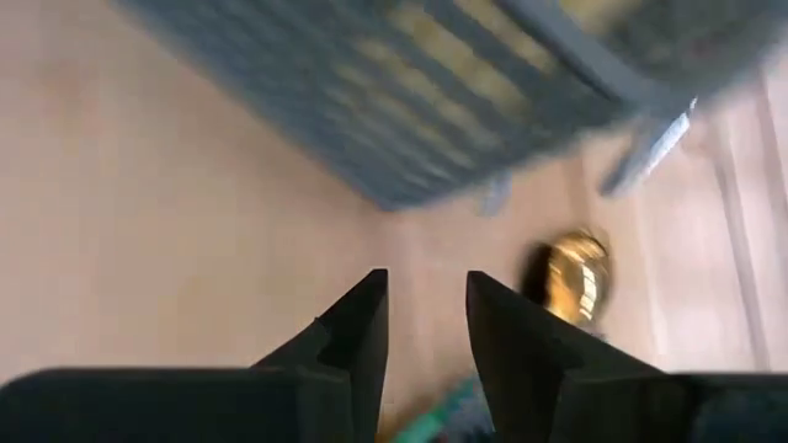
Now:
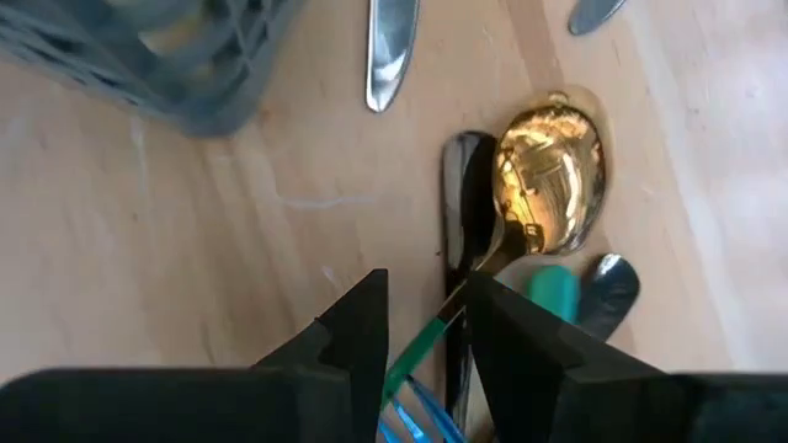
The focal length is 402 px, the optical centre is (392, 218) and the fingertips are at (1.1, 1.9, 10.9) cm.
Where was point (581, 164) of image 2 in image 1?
[595, 275]
